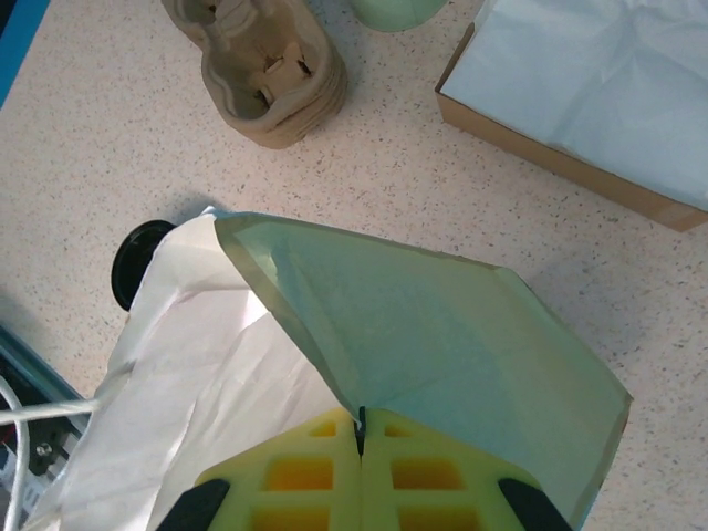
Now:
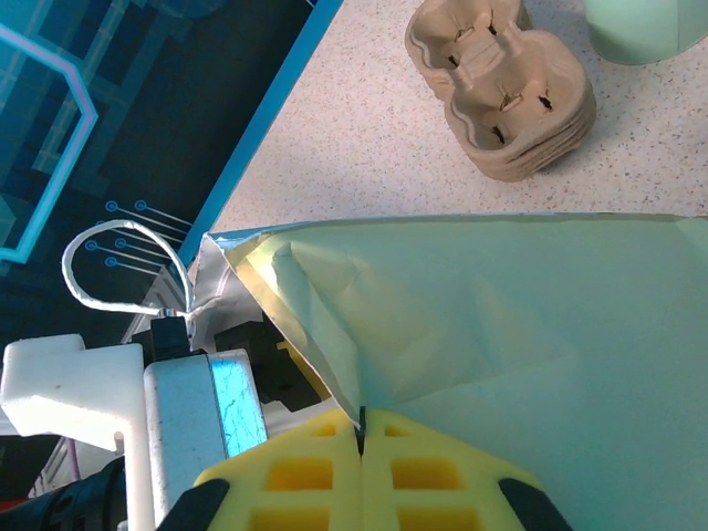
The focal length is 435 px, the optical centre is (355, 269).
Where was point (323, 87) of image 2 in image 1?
[81, 23]
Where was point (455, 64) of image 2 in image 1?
[213, 16]
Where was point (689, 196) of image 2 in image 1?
[426, 162]
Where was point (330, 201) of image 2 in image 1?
[105, 165]
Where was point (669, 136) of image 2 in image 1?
[412, 105]
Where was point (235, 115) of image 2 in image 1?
out of view
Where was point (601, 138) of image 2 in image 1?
[359, 103]
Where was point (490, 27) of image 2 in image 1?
out of view
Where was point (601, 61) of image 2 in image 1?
[358, 24]
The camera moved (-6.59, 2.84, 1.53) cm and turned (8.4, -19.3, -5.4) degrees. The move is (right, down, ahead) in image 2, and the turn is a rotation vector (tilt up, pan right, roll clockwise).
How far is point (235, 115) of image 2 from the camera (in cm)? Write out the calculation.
Same point in image 1: out of view, so can't triangulate
Depth by eye ≈ 73.1 cm
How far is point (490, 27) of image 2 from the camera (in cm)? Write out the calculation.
Same point in image 1: out of view, so can't triangulate
Depth by eye ≈ 42.8 cm
